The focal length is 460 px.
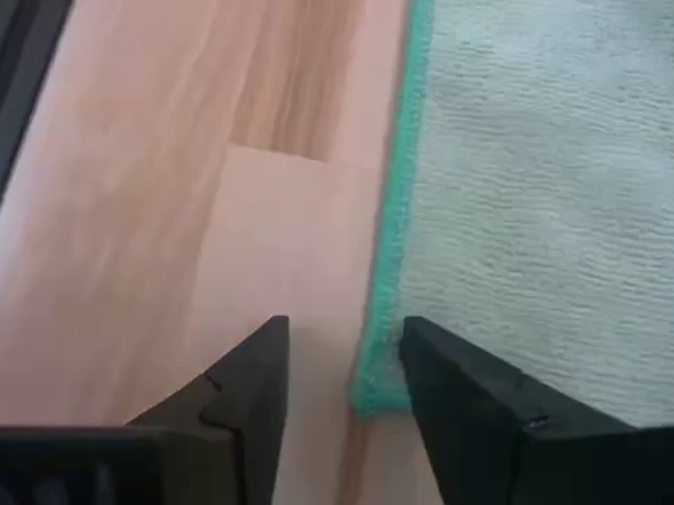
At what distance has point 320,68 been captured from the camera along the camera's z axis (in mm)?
126

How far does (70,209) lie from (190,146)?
3.4 centimetres

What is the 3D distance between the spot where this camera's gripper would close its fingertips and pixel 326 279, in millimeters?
15

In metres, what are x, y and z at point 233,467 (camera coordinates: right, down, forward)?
(-0.012, 0.025, 0.053)

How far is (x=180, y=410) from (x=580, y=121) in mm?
126

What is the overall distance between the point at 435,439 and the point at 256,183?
0.073 meters

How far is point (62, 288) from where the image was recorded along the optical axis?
108 mm

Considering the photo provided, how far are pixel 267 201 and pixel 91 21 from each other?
72mm

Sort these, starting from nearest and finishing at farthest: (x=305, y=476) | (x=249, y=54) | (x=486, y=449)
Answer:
1. (x=486, y=449)
2. (x=305, y=476)
3. (x=249, y=54)

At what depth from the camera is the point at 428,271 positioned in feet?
0.385

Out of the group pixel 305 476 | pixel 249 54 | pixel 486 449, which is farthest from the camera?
pixel 249 54

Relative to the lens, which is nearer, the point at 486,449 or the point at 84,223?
the point at 486,449

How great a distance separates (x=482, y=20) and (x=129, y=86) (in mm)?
101

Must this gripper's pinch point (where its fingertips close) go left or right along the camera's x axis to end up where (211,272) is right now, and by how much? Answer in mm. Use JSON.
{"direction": "left", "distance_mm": 34}

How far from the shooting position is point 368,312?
11.3cm

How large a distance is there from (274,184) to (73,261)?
0.177ft

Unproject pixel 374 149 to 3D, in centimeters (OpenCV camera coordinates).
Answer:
(1.0, -2.7, 12.2)

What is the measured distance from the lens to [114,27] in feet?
0.402

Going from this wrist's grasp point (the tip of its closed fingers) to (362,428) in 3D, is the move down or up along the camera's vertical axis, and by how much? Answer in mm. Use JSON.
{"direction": "down", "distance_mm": 22}

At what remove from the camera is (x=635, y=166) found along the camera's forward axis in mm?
128

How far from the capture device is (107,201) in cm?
11.3

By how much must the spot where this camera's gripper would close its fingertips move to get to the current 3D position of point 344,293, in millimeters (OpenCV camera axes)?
(-1, -9, 5)

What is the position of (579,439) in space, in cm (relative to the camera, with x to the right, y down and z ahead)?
(2.8, 2.1, 5.4)

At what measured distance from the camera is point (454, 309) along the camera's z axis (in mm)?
116

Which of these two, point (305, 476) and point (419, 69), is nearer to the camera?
point (305, 476)

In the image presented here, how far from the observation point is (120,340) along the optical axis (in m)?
0.107

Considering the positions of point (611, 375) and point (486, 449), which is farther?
point (611, 375)
